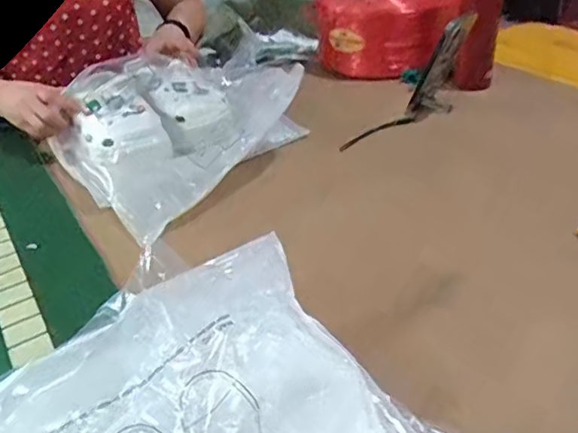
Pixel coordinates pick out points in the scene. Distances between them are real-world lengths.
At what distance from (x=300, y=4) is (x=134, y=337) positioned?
918mm

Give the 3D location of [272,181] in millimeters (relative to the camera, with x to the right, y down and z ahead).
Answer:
(-24, -52, 840)

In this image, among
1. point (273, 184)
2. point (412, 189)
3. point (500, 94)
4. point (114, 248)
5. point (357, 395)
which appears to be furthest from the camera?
point (500, 94)

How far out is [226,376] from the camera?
0.427 meters

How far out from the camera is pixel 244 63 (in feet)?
3.725

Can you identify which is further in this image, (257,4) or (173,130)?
(257,4)

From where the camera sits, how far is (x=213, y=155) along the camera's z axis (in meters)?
0.710

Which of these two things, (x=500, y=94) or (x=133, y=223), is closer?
(x=133, y=223)

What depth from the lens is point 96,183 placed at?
2.364 ft

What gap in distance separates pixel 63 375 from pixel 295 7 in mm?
980

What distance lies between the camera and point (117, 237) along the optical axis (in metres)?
0.675

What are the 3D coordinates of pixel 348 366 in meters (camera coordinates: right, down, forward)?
(0.047, 0.120, 0.450)

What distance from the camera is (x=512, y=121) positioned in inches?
37.49

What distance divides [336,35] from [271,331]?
0.646 m

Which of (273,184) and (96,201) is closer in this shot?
(96,201)

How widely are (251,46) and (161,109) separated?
45.1cm

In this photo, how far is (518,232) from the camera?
2.200ft

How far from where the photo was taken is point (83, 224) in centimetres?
70.1

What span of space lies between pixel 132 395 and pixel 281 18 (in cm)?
99.3

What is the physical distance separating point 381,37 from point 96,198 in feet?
1.748

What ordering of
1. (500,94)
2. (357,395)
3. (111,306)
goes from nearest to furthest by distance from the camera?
(357,395) < (111,306) < (500,94)

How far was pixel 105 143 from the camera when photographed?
0.758m

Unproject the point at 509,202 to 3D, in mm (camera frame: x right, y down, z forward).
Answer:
(255, -16, 651)
